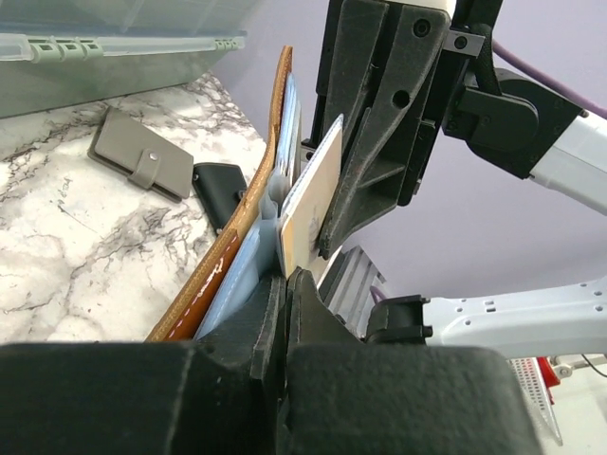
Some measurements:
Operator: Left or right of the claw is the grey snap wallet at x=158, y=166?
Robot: left
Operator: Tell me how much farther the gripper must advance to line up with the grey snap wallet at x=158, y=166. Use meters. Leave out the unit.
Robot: 0.225
